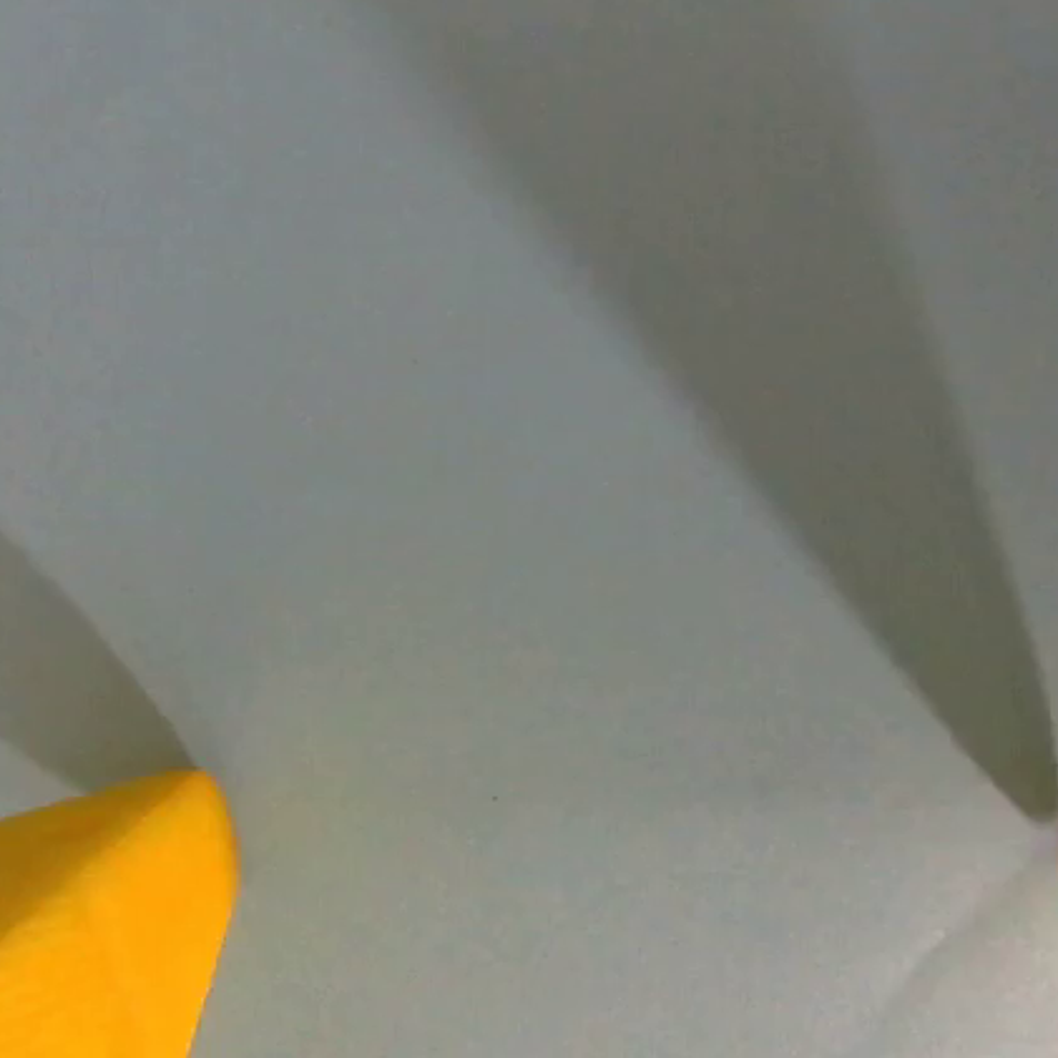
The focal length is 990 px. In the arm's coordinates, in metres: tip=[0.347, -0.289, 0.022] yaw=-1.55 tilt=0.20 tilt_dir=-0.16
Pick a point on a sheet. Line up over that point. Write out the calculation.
Sheet: at (579, 430)
Going straight down, the gripper lands at: (645, 808)
Offset right in the picture: about -0.005 m
Offset up in the picture: about 0.037 m
Picture right, in the arm's axes = (cos(yaw), sin(yaw)) = (cos(-1.55), sin(-1.55)) = (0.021, -1.000)
Picture up, in the arm's axes = (-sin(yaw), cos(yaw)) = (1.000, 0.021)
Move = offset right * picture right + offset up * picture up = -0.005 * (0.021, -1.000) + 0.037 * (1.000, 0.021) = (0.037, 0.006) m
Target = tip + move = (0.347, -0.289) + (0.037, 0.006) = (0.384, -0.283) m
Distance to move = sqrt(0.037^2 + 0.006^2) = 0.037 m
Lined up to begin with (within 0.02 m)? 0.037 >= 0.02, so no
